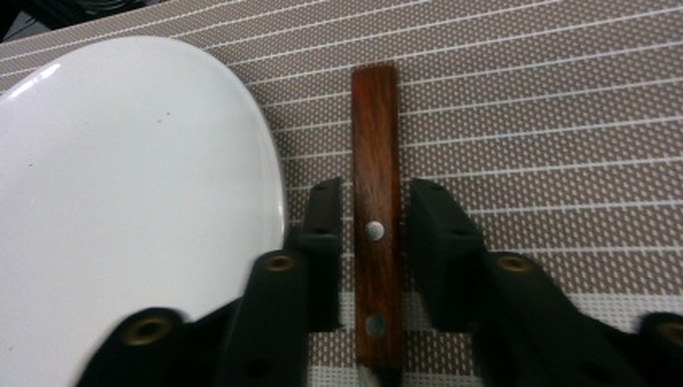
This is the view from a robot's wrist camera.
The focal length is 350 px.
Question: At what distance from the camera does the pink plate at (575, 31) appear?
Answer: pink plate not visible

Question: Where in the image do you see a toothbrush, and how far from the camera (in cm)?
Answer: no toothbrush in view

Question: Range to the plate at (121, 202)?
Answer: 15.1 cm

